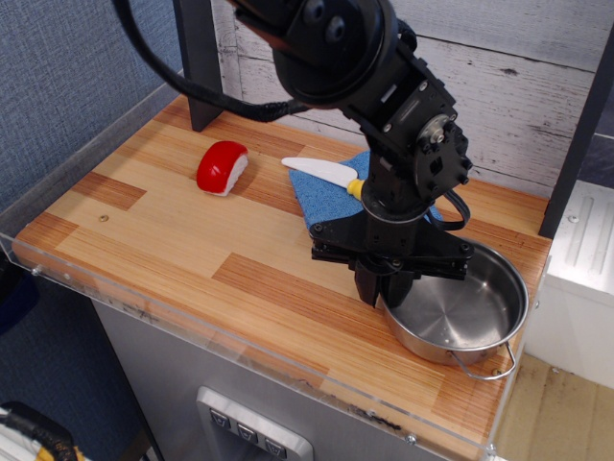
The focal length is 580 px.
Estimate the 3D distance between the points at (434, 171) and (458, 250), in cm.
7.5
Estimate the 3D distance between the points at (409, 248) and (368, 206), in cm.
4.5
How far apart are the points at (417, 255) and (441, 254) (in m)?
0.015
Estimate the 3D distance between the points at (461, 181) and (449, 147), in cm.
4.2
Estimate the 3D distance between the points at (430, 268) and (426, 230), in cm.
2.5
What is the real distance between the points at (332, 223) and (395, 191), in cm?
7.7
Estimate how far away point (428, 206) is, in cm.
31.4
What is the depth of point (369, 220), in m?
0.340
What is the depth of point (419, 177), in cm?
28.5
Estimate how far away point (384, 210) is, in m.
0.325
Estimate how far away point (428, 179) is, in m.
0.292
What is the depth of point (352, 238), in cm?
37.0
